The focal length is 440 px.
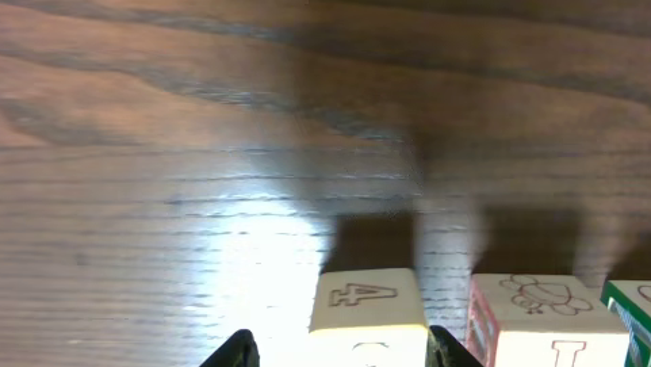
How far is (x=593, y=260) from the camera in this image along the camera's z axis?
0.13 m

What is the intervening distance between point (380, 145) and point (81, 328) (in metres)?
0.12

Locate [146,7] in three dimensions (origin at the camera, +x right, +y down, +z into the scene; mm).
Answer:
(-47, -46, 117)

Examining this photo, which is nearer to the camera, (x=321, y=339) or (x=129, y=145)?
(x=321, y=339)

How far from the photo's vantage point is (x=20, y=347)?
149 millimetres

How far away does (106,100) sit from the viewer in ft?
0.41

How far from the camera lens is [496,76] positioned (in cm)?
11.5

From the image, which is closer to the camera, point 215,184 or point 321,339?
point 321,339

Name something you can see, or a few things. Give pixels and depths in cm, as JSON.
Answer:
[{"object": "red-edged block", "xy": [547, 335], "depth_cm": 10.0}, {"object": "cream block", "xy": [368, 306], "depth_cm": 11.1}]

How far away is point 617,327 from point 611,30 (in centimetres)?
7.3

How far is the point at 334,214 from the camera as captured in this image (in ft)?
0.42

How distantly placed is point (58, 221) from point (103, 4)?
6.6 centimetres

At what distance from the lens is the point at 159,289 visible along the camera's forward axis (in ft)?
0.46

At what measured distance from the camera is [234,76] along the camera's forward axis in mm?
120

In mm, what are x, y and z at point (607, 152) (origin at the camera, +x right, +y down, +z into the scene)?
(76, -8, 118)

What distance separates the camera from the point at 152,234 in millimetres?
134

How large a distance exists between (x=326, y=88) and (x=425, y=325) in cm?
6.6
